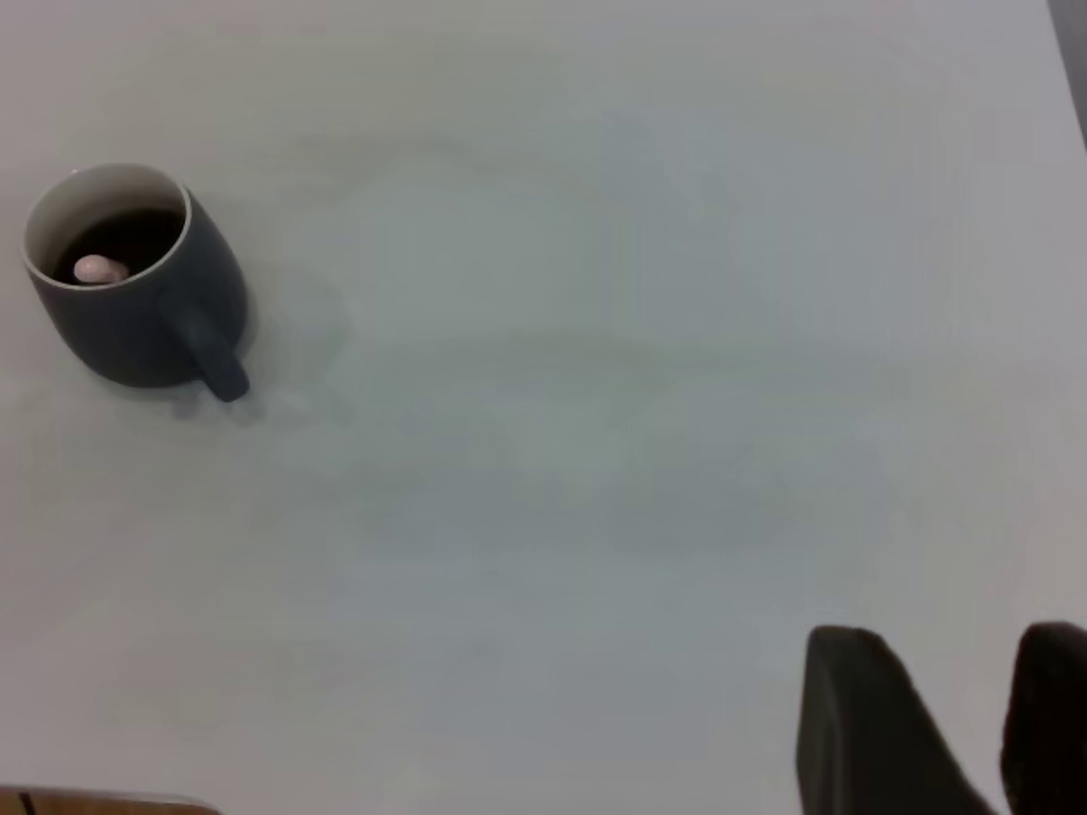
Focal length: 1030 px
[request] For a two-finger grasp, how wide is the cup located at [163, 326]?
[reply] 8.8 cm
